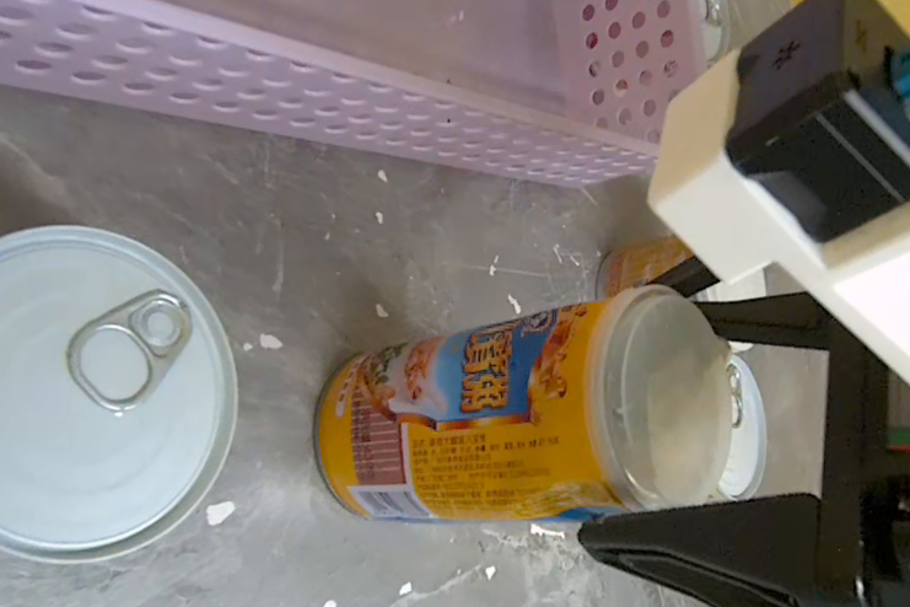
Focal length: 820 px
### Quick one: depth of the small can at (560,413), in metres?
about 0.242 metres

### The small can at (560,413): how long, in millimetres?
about 153 millimetres

